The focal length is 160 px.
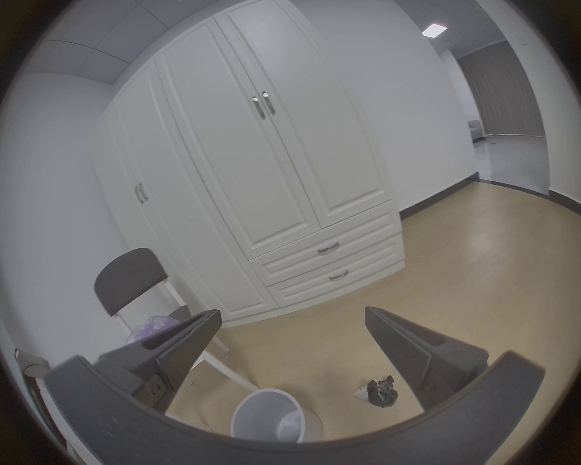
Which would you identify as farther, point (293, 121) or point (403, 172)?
point (403, 172)

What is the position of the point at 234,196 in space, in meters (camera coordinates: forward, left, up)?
(0.675, 0.253, 0.165)

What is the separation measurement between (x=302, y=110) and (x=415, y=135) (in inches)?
46.04

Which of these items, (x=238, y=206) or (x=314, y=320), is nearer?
(x=238, y=206)

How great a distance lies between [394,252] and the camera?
2.501 feet

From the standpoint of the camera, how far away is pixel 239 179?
650 millimetres

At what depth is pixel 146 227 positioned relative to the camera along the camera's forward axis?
72.6cm

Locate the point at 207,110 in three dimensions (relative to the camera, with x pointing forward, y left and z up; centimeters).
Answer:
(53.6, 37.2, 54.2)

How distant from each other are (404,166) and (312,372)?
156.5cm

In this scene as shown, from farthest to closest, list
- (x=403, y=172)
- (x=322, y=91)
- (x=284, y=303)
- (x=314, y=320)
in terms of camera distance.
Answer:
1. (x=403, y=172)
2. (x=284, y=303)
3. (x=314, y=320)
4. (x=322, y=91)

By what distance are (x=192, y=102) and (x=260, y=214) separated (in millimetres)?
632

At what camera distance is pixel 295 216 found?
70.6 centimetres

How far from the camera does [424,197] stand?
1.179 metres

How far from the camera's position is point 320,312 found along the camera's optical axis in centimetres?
83.6

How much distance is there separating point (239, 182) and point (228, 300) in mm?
701

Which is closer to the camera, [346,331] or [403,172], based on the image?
[346,331]

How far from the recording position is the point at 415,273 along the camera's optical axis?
0.729 m

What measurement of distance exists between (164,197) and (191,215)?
19.0cm

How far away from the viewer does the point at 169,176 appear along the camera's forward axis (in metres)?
0.632

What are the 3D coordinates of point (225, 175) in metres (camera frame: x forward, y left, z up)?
(0.643, 0.287, 0.254)

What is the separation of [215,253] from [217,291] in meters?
0.267

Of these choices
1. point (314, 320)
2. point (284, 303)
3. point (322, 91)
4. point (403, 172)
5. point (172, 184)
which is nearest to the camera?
point (322, 91)

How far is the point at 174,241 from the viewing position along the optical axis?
2.474ft
